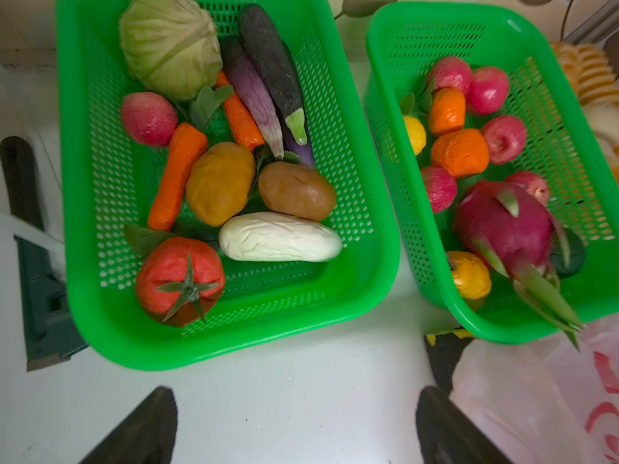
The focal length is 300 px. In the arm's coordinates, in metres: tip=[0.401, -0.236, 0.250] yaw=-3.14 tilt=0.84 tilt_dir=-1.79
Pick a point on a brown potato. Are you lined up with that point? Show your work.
Brown potato: pixel (297, 192)
Spot straight below the gripper: (243, 367)
Offset right in the image ≈ 0.040 m
Offset up in the image ≈ 0.155 m
Image right, in the arm's axes = (cos(yaw), sin(yaw)) = (cos(-3.14), sin(-3.14)) = (-1.000, -0.002)
Image up, in the arm's axes = (-sin(yaw), cos(yaw)) = (0.002, -1.000)
Move = offset right · image right + offset up · image up = 0.040 · (-1.000, -0.002) + 0.155 · (0.002, -1.000) = (-0.040, -0.155) m
Target = tip + move = (0.401, -0.236) + (-0.040, -0.155) = (0.361, -0.391) m
Length of the move = √((-0.040)² + (-0.155)²) = 0.160 m
Lined up (within 0.02 m)? 0.160 ≥ 0.02, so no
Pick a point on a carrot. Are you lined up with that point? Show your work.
Carrot: pixel (188, 146)
Spot straight below the gripper: (243, 367)
Offset right in the image ≈ -0.072 m
Offset up in the image ≈ 0.203 m
Image right, in the arm's axes = (cos(yaw), sin(yaw)) = (cos(-3.14), sin(-3.14)) = (-1.000, -0.002)
Image up, in the arm's axes = (-sin(yaw), cos(yaw)) = (0.002, -1.000)
Move = offset right · image right + offset up · image up = -0.072 · (-1.000, -0.002) + 0.203 · (0.002, -1.000) = (0.072, -0.203) m
Target = tip + move = (0.401, -0.236) + (0.072, -0.203) = (0.473, -0.439) m
Length of the move = √(0.072² + (-0.203)²) = 0.215 m
Lined up (within 0.02 m)? 0.215 ≥ 0.02, so no
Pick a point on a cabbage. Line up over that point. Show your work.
Cabbage: pixel (170, 44)
Spot straight below the gripper: (243, 367)
Offset right in the image ≈ -0.092 m
Offset up in the image ≈ 0.274 m
Image right, in the arm's axes = (cos(yaw), sin(yaw)) = (cos(-3.14), sin(-3.14)) = (-1.000, -0.002)
Image up, in the arm's axes = (-sin(yaw), cos(yaw)) = (0.002, -1.000)
Move = offset right · image right + offset up · image up = -0.092 · (-1.000, -0.002) + 0.274 · (0.002, -1.000) = (0.093, -0.274) m
Target = tip + move = (0.401, -0.236) + (0.093, -0.274) = (0.494, -0.510) m
Length of the move = √(0.093² + (-0.274)²) = 0.289 m
Lined up already (within 0.02 m)? 0.289 ≥ 0.02, so no
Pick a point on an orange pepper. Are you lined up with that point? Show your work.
Orange pepper: pixel (460, 151)
Spot straight below the gripper: (243, 367)
Offset right in the image ≈ 0.241 m
Offset up in the image ≈ 0.224 m
Image right, in the arm's axes = (cos(yaw), sin(yaw)) = (cos(-3.14), sin(-3.14)) = (-1.000, -0.002)
Image up, in the arm's axes = (-sin(yaw), cos(yaw)) = (0.002, -1.000)
Move = offset right · image right + offset up · image up = 0.241 · (-1.000, -0.002) + 0.224 · (0.002, -1.000) = (-0.241, -0.224) m
Target = tip + move = (0.401, -0.236) + (-0.241, -0.224) = (0.160, -0.460) m
Length of the move = √((-0.241)² + (-0.224)²) = 0.329 m
Lined up (within 0.02 m)? 0.329 ≥ 0.02, so no
